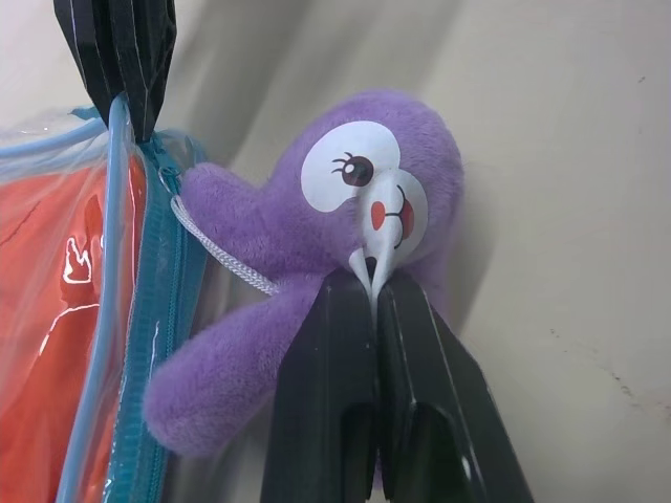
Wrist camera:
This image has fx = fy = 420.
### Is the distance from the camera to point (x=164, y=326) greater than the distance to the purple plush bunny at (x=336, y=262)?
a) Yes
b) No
a

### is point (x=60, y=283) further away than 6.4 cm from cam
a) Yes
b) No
a

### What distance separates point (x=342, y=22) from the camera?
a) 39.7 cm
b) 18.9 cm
b

